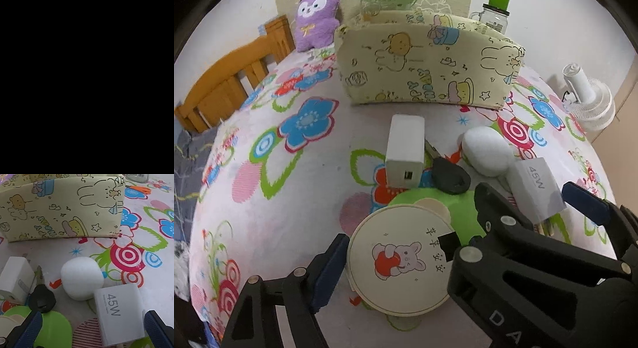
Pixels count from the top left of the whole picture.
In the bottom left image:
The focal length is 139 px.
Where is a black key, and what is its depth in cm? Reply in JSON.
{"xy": [42, 300], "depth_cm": 14.3}
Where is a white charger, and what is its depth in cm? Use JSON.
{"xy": [15, 279], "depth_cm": 13.0}
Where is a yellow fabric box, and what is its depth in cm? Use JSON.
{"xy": [57, 209], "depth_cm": 16.0}
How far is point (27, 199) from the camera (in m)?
0.142
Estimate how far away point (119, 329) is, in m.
0.112
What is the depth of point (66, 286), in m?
0.148
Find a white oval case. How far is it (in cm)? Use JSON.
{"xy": [81, 277], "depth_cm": 15.2}
